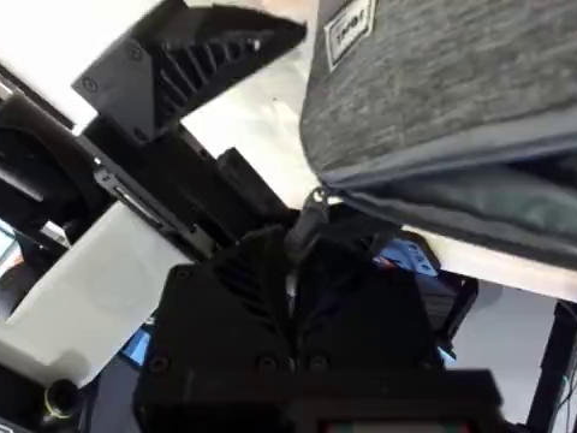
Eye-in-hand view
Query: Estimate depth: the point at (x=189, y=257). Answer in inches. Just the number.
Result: 10.2
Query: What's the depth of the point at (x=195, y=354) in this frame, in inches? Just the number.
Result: 4.5
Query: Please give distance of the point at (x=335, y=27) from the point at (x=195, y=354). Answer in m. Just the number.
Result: 0.137
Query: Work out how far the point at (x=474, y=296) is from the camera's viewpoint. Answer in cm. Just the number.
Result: 165.5
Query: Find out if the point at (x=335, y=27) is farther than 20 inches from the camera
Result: no
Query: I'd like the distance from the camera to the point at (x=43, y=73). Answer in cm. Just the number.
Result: 51.8
